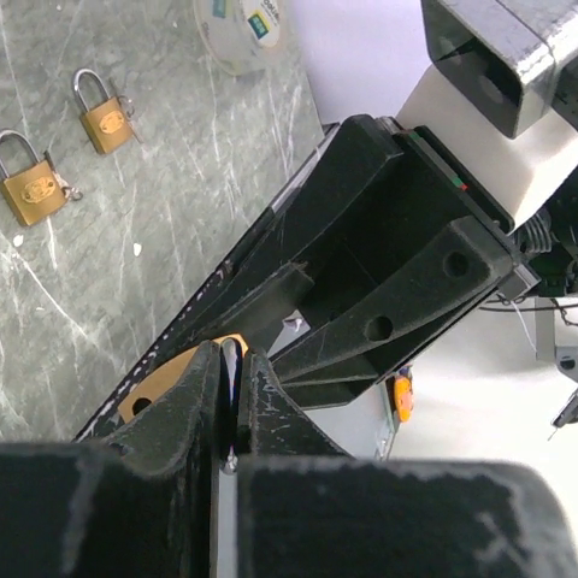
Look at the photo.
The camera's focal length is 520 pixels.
Input: What's the depth of the tape roll located at <243, 27> in this frame?
Output: ~508 mm.
Input: Whats the length of the brass padlock located at <105, 123>
Output: ~61 mm.
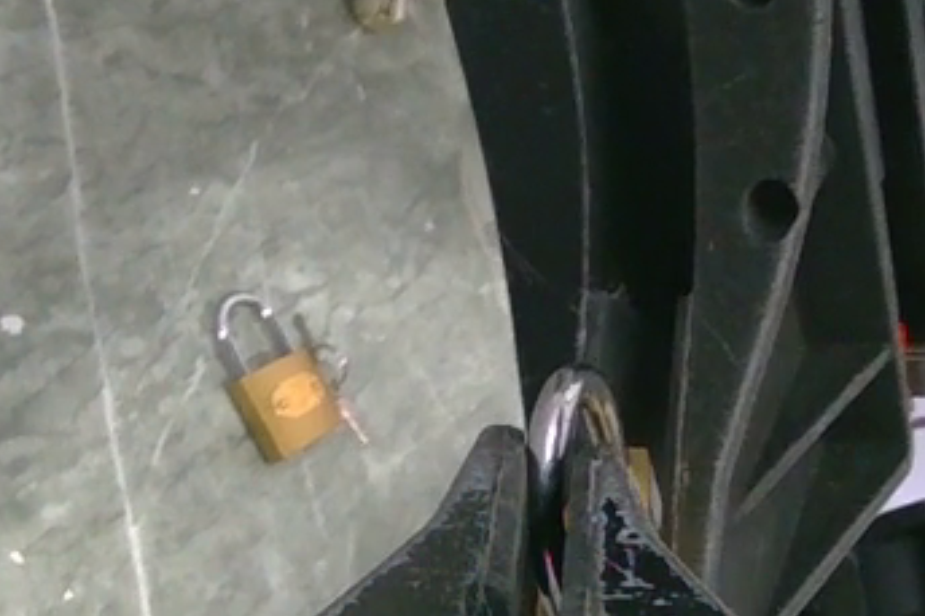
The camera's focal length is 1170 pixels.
Input: What's the depth of the brass padlock located at <272, 380> in this frame?
Output: ~396 mm.
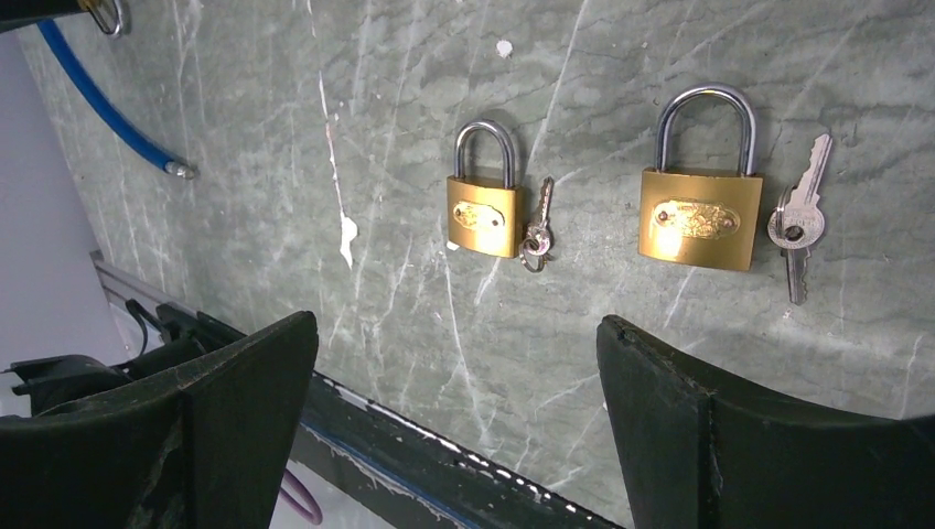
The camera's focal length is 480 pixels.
Input: What's the depth of the brass padlock located at <699, 204> in this frame?
Output: ~154 mm.
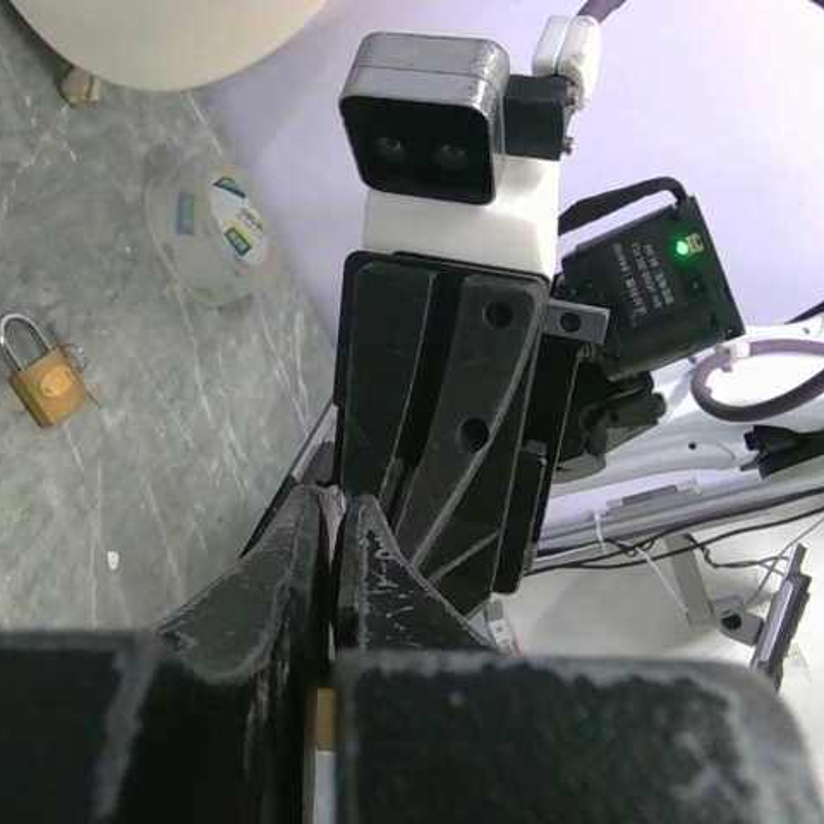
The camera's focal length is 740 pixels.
Input: What's the depth of the brass padlock located at <47, 381> in this frame?
Output: ~379 mm.
